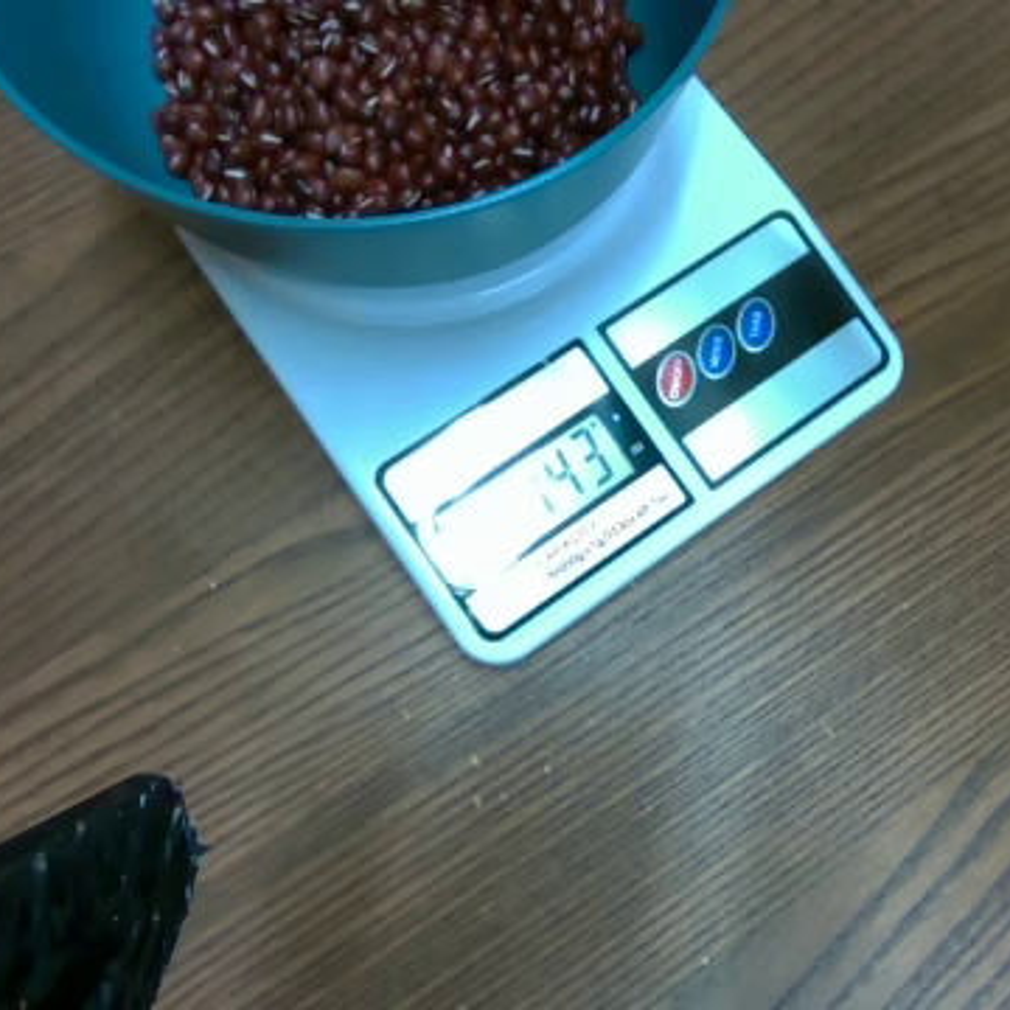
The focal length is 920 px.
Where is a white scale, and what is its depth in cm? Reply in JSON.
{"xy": [556, 405], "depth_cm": 24.9}
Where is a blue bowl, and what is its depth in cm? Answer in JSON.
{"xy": [63, 51], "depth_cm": 20.4}
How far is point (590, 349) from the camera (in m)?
0.253
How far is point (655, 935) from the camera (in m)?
0.238
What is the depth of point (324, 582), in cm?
25.3
